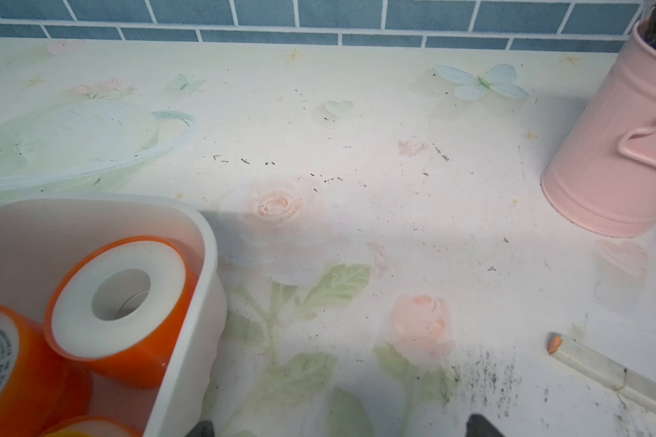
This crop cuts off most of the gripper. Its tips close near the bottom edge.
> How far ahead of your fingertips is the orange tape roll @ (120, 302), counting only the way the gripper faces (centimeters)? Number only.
9.0
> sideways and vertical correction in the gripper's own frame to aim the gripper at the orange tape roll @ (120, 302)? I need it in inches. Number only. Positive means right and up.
[-5.0, -0.8]
